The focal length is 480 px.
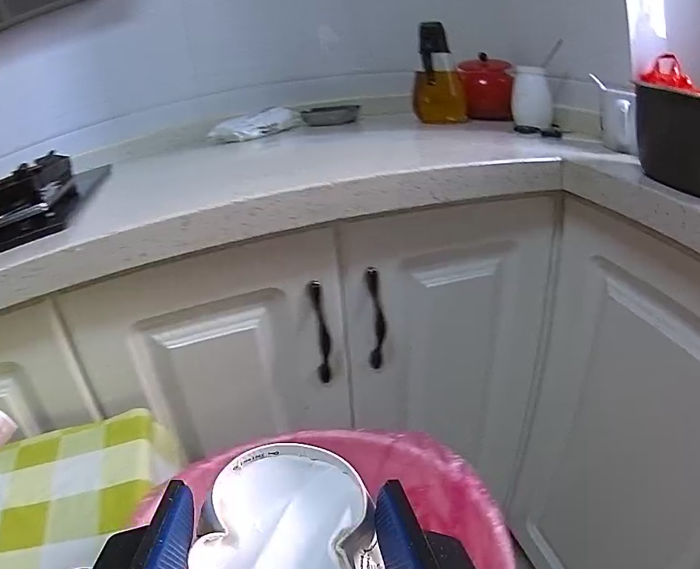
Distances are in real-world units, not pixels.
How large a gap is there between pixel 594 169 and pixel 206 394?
19.87 inches

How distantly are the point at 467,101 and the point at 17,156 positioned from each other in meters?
0.881

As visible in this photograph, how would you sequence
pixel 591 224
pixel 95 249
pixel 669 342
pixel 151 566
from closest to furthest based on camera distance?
1. pixel 151 566
2. pixel 95 249
3. pixel 669 342
4. pixel 591 224

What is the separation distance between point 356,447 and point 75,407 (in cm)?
34.1

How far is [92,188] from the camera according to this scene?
619 mm

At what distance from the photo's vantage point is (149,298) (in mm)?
448

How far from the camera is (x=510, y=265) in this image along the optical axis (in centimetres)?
58.9

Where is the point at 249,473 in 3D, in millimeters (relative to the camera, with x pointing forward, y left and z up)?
(107, 24, -45)

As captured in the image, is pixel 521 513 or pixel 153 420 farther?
pixel 521 513

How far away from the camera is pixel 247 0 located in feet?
2.799

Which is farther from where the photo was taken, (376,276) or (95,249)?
(376,276)

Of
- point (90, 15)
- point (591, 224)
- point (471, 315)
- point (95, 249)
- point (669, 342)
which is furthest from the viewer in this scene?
point (90, 15)

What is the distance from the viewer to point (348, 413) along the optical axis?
591mm

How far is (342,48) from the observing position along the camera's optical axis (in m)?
0.956

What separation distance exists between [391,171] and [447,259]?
0.141 meters

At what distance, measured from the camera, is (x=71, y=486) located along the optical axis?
366mm

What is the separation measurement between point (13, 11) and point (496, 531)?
3.455 ft

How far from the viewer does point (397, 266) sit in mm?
534

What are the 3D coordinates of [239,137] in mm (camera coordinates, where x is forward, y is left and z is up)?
(800, 183, 262)

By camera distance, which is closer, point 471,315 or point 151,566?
point 151,566

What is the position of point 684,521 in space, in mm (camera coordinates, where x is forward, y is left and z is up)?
(404, -401, -241)

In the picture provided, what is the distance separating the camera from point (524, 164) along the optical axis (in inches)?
19.76

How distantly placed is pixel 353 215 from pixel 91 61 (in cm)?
71.9
